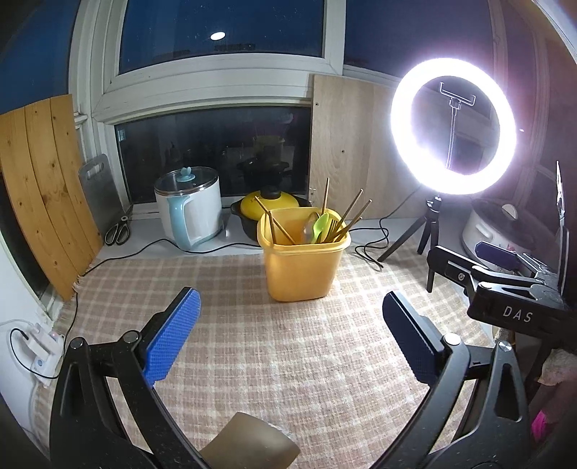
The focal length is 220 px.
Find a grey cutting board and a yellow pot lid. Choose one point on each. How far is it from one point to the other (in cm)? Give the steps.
Grey cutting board: pixel (107, 199), depth ≈ 51.9 cm
Yellow pot lid: pixel (273, 199), depth ≈ 52.5 cm
Gap in the image plane ≈ 53.2 cm
Depth gap = 52.5 - 51.9 = 0.6 cm
Total distance = √(gap in the image plane² + depth gap²) = √(53.2² + 0.6²) = 53.2 cm
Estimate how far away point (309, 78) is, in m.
0.484
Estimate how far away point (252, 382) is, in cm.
26.8
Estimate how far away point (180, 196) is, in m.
0.443
